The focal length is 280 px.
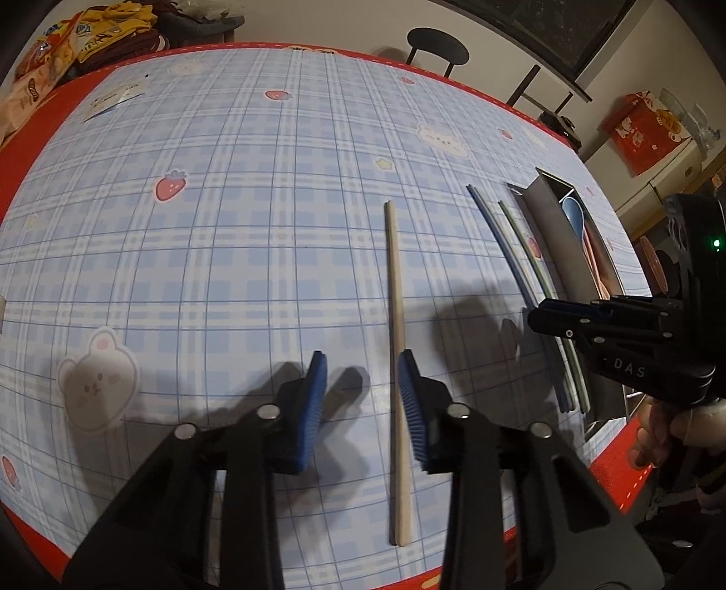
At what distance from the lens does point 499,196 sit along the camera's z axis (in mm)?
261

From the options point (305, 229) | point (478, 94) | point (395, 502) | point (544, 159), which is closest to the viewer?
point (395, 502)

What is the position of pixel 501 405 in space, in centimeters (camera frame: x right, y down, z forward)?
(9.3, 7.7, 16.0)

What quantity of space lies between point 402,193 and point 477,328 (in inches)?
4.67

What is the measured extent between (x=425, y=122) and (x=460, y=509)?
0.348 metres

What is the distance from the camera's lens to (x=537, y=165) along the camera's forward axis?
350 millimetres

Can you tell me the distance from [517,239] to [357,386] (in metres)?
0.205

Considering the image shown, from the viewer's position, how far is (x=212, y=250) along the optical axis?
0.483ft

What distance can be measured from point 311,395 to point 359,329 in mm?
71

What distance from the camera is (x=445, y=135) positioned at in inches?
11.17

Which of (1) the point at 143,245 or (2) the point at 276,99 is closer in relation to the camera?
(1) the point at 143,245

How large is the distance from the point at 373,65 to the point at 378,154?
263 millimetres

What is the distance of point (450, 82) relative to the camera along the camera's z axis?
40.5 centimetres

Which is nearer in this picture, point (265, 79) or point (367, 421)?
point (367, 421)

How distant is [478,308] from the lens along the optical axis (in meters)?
0.187

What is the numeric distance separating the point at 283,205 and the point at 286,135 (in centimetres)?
8.3

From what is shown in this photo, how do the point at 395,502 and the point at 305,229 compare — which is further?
the point at 305,229

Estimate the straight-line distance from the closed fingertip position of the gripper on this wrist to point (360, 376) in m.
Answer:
0.017

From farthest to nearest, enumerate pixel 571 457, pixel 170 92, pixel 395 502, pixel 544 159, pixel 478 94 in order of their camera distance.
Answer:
pixel 478 94, pixel 544 159, pixel 170 92, pixel 395 502, pixel 571 457

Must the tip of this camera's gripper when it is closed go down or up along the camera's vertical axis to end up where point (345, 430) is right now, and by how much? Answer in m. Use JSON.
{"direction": "down", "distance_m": 0.036}

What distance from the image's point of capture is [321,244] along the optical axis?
0.171 m

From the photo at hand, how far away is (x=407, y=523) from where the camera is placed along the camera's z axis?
112mm

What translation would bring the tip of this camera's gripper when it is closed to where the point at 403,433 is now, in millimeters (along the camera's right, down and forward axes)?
(22, 42, 5)

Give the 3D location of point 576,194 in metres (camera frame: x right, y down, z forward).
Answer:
(0.280, -0.126, 0.271)

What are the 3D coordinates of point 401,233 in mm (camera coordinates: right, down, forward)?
(27, -41, 194)

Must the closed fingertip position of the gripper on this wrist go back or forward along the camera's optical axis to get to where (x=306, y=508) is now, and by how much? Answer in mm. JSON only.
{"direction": "back", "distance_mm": 25}

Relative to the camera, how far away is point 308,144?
20.7 cm
